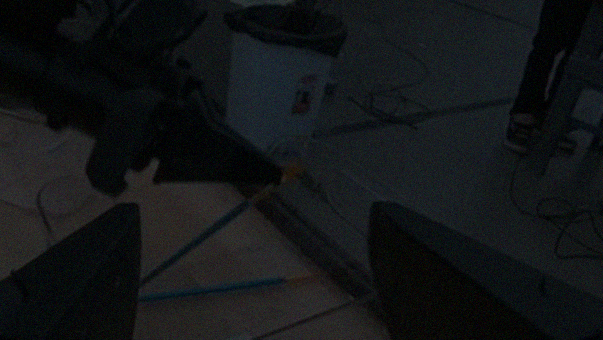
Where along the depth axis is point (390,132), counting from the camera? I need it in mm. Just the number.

2929

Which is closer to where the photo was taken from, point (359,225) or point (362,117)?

point (359,225)

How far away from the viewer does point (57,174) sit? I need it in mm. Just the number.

576

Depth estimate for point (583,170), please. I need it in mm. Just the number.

2944

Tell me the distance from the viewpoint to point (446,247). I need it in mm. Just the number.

90

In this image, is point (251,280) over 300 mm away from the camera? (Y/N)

Y.

